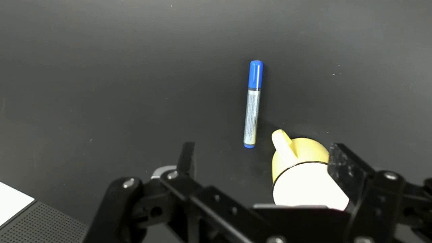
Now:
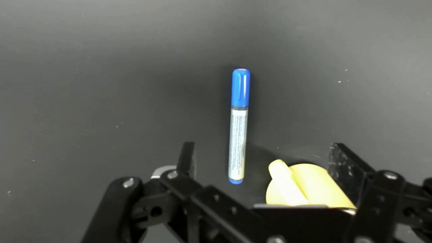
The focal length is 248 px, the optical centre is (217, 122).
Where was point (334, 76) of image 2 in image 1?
[329, 68]
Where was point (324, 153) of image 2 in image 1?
[322, 132]
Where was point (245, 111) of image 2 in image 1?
[258, 91]
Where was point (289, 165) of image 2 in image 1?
[291, 138]
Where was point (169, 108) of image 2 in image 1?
[203, 86]
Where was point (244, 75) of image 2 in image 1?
[258, 65]
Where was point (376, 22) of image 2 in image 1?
[364, 27]
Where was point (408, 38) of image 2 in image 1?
[391, 40]
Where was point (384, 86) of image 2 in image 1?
[372, 78]
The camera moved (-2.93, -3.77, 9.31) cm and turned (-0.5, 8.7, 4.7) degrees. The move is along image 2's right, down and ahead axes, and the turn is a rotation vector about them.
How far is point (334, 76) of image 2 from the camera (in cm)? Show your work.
Match in image 1: (329, 68)
Lens distortion: small
Without the rotation = (329, 68) rotated by (0.5, -8.7, -4.7) degrees = (282, 62)
Disparity in x = 282 − 334 = -52 px
Pixels from centre = 282 − 217 = 65 px
Depth = (focal length × move right − pixels from centre × move ahead) / disparity = (248 × (-2.93) − 65 × 9.31) / (-52) = (-726.64 − 605.15) / (-52) = -1331.79 / (-52) = 25.6 cm
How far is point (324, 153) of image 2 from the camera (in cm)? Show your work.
Match in image 1: (322, 132)
Lens distortion: small
Without the rotation = (322, 132) rotated by (0.5, -8.7, -4.7) degrees = (280, 123)
Disparity in x = 280 − 324 = -44 px
Pixels from centre = 280 − 217 = 63 px
Depth = (focal length × move right − pixels from centre × move ahead) / disparity = (248 × (-2.93) − 63 × 9.31) / (-44) = (-726.64 − 586.53) / (-44) = -1313.17 / (-44) = 29.8 cm
